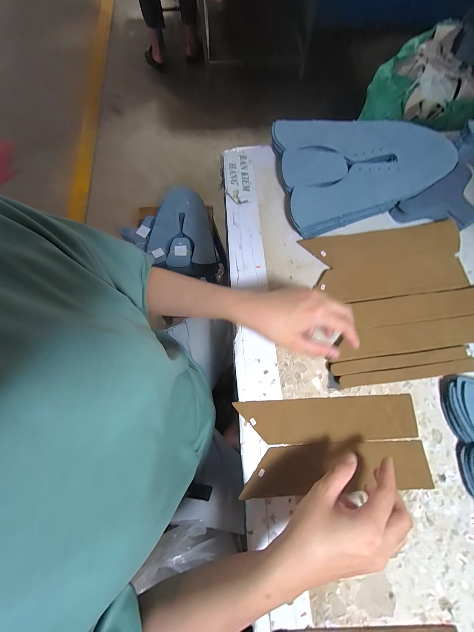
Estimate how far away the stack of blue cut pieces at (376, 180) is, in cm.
40.0
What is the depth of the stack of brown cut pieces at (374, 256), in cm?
36.5
